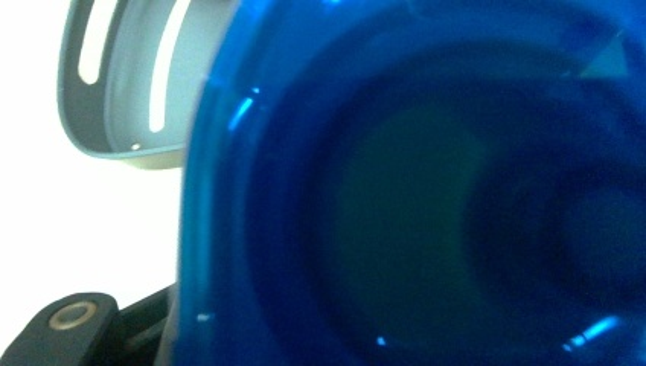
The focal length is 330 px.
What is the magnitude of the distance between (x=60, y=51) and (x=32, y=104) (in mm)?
64

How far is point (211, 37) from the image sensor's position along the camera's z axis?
206mm

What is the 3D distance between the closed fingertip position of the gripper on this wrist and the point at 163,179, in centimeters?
13.7

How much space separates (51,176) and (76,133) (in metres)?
0.05

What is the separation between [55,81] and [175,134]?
0.205 feet

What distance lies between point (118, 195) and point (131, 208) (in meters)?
0.01

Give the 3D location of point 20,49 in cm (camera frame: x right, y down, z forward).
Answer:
(-19.1, -8.4, 20.8)

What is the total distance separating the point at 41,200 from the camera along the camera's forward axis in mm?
199

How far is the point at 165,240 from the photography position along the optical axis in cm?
19.6

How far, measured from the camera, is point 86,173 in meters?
0.20

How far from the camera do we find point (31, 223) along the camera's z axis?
0.20 m

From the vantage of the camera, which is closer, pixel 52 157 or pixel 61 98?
pixel 61 98

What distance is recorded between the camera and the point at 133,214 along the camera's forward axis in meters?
0.20

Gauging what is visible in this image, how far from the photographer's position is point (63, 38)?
0.542ft

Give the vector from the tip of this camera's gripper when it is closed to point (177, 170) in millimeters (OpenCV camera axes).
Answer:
(-98, -16, 86)

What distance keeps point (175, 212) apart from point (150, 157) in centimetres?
3.6

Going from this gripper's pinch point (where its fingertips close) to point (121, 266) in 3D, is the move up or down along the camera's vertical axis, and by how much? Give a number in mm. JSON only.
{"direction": "down", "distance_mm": 42}

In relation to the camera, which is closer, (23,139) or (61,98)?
(61,98)

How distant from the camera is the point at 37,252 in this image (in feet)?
0.64

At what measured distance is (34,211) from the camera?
198 millimetres

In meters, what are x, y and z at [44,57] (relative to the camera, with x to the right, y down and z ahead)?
(-0.176, -0.080, 0.207)

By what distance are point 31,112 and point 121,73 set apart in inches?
2.41

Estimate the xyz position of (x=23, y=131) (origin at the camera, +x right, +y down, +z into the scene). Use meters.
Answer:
(-0.185, -0.032, 0.203)
